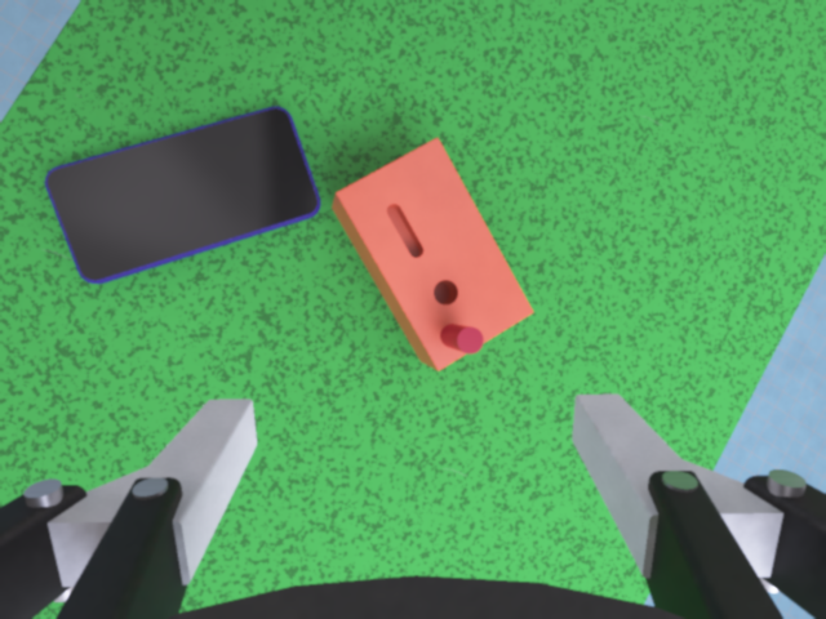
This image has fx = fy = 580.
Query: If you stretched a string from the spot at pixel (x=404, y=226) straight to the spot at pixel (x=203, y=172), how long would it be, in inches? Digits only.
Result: 5
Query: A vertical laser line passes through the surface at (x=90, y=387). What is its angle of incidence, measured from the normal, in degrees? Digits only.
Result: 0
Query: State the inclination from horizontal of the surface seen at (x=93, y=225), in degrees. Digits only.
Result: 0
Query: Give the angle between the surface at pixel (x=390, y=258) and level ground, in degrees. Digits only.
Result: 0
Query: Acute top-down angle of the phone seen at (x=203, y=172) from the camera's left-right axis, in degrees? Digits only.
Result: 19
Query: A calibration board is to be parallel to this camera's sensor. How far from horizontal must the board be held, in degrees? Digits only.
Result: 10
